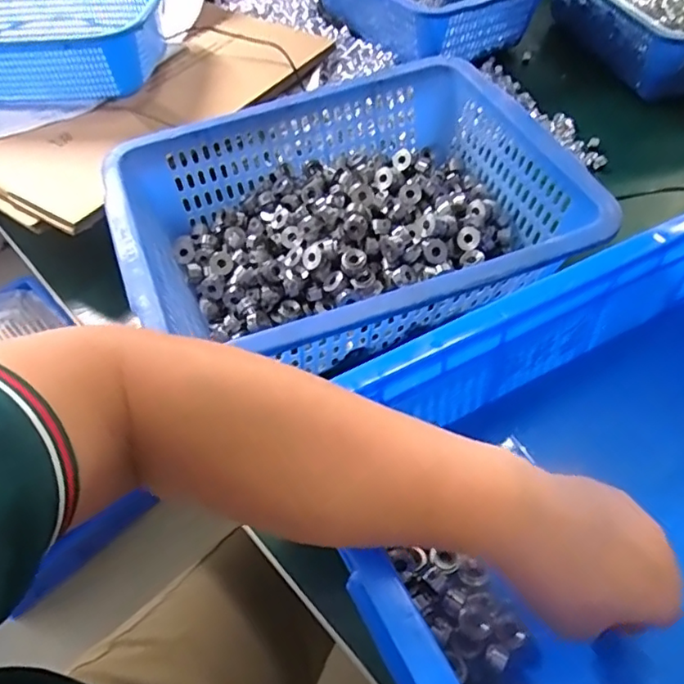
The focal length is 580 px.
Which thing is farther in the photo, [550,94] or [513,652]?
[550,94]

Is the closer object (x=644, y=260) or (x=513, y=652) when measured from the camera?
(x=513, y=652)

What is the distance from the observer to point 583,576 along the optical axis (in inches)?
10.27

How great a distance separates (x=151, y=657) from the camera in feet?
1.588

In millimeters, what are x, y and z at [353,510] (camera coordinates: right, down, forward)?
(5, 76, 258)

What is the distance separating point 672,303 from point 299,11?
0.652m

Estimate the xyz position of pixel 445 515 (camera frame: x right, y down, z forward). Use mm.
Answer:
(46, 77, 255)

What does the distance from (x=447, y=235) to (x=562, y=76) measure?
0.406 metres

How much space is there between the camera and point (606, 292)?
409 mm

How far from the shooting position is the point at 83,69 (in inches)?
23.93

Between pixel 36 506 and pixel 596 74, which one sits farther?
pixel 596 74

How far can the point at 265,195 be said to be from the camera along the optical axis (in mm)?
542

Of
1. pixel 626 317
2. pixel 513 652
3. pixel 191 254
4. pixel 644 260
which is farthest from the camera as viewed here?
pixel 191 254

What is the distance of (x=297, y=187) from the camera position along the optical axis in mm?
552

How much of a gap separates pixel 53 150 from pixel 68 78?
0.087 metres

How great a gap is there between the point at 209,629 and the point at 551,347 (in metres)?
0.374

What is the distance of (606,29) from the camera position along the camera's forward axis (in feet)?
2.275

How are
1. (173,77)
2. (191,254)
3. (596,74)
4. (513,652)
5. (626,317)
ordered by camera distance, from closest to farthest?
(513,652)
(626,317)
(191,254)
(173,77)
(596,74)

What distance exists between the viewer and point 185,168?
0.538 metres

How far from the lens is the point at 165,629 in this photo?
19.97 inches

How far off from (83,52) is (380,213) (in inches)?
14.08

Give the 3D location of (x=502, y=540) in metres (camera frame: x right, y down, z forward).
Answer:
(0.072, 0.089, 0.257)

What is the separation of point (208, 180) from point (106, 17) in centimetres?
38.1
